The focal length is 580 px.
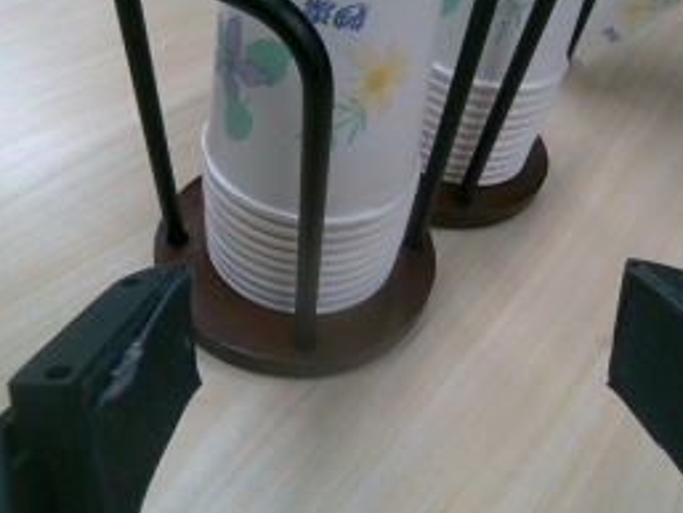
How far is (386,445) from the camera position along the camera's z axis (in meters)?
0.185

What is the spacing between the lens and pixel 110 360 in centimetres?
7.1

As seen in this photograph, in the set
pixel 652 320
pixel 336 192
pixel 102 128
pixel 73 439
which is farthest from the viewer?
pixel 102 128

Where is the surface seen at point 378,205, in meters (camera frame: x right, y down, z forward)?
(0.011, -0.015, 0.174)

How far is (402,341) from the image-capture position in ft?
0.697

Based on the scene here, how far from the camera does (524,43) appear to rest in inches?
7.61

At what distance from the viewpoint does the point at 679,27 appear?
442 millimetres

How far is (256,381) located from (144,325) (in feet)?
0.390

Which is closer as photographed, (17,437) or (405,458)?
(17,437)

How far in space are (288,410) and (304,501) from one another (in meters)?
0.029

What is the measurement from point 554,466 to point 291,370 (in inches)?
3.63

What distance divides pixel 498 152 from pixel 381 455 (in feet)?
0.446

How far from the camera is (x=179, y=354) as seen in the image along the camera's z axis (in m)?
0.090

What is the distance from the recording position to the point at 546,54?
0.218 m

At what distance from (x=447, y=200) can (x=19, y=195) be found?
178mm

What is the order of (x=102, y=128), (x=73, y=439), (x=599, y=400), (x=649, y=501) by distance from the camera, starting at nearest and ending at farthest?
1. (x=73, y=439)
2. (x=649, y=501)
3. (x=599, y=400)
4. (x=102, y=128)

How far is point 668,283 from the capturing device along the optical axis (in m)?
0.086

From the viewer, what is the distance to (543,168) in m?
0.277

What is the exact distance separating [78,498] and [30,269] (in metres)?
0.170

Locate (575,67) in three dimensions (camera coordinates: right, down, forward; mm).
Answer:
(153, -123, 373)

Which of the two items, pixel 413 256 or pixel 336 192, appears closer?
pixel 336 192

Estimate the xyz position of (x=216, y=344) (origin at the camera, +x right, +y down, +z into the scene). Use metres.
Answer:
(-0.041, 0.029, 0.192)
